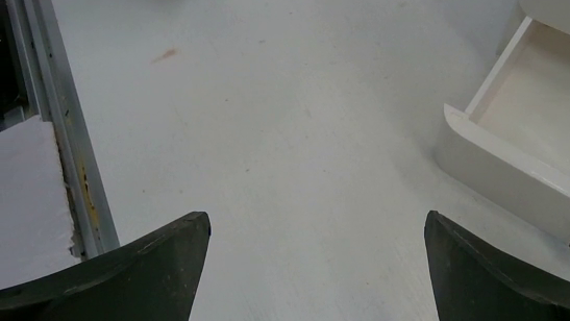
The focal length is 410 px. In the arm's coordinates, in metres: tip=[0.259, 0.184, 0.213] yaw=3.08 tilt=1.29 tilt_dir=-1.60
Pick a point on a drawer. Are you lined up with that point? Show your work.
Drawer: pixel (536, 143)
Spot straight below the gripper: (352, 292)
Gap right in the picture ≈ 0.161 m
Gap up in the picture ≈ 0.123 m
Picture right, in the arm's axes = (cos(yaw), sin(yaw)) = (cos(3.08), sin(3.08)) = (-0.998, 0.062)
Picture up, in the arm's axes = (-sin(yaw), cos(yaw)) = (-0.062, -0.998)
Move = gap right × picture right + gap up × picture up = 0.161 × (-0.998, 0.062) + 0.123 × (-0.062, -0.998) = (-0.168, -0.113) m
New position = tip + move = (0.259, 0.184) + (-0.168, -0.113) = (0.091, 0.071) m
Distance to move = √((-0.168)² + (-0.113)²) = 0.202 m
Lined up (within 0.02 m)? 0.202 ≥ 0.02, so no
